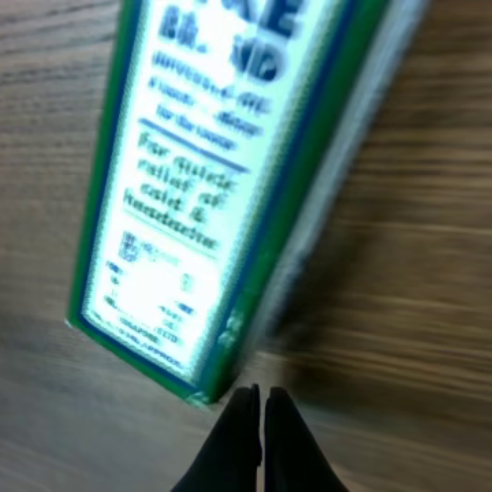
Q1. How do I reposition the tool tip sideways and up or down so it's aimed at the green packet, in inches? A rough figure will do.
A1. left: 0 in; up: 3 in

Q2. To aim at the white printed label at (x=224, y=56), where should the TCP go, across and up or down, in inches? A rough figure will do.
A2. left: 0 in; up: 3 in

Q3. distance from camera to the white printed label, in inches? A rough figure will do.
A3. ~2 in

